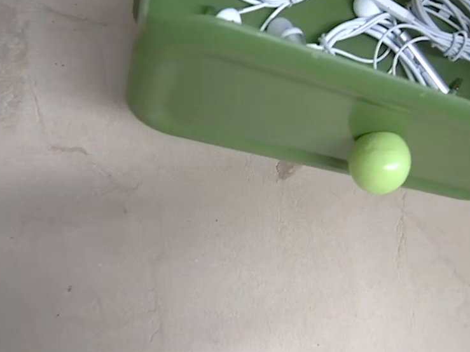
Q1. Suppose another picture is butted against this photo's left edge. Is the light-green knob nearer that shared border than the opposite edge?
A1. No.

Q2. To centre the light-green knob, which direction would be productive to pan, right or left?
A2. Right.

